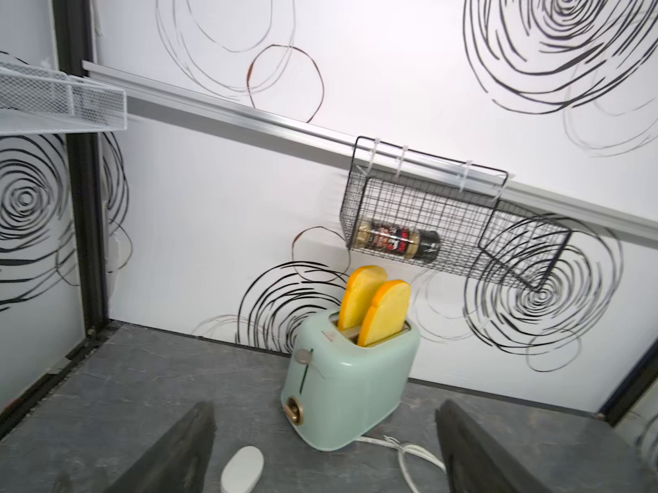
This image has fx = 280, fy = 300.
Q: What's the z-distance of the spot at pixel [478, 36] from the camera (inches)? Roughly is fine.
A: 16
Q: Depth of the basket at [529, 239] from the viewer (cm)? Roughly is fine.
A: 53
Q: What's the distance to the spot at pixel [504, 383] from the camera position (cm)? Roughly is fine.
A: 67
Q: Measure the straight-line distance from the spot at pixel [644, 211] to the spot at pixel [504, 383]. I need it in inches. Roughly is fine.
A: 17
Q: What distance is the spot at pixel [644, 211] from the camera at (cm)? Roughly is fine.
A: 51
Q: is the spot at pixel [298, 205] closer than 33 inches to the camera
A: Yes
